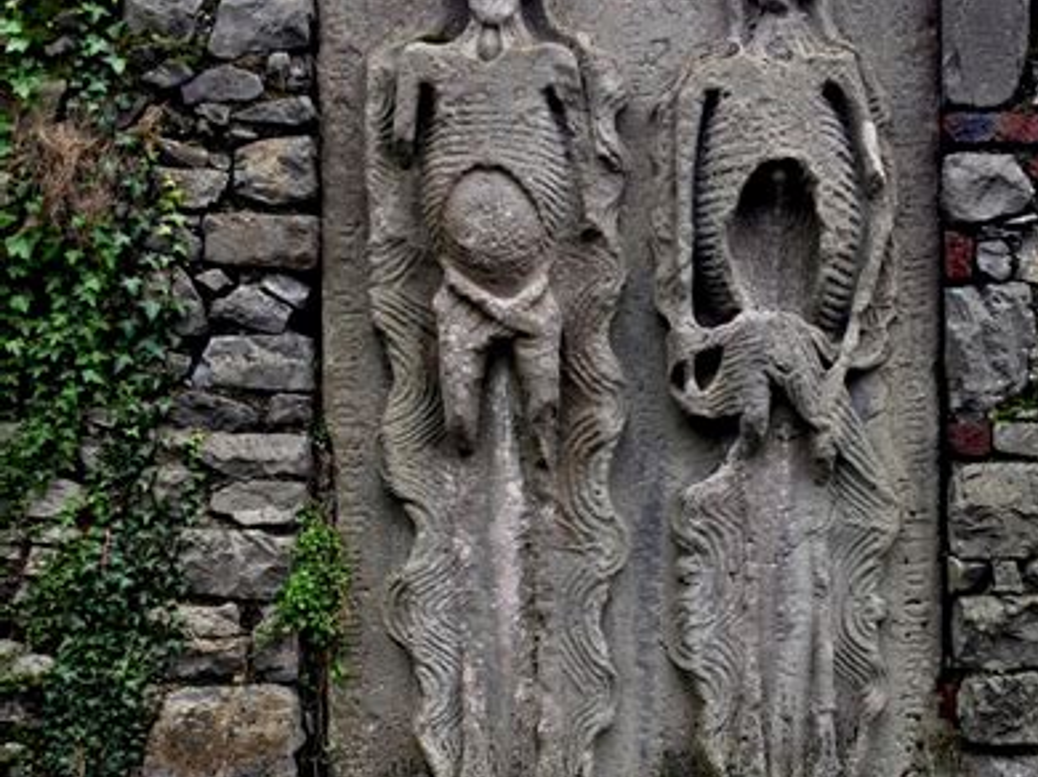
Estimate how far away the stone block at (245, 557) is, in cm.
470.3
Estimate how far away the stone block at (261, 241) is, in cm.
476.2
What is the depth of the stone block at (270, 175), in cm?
477.3
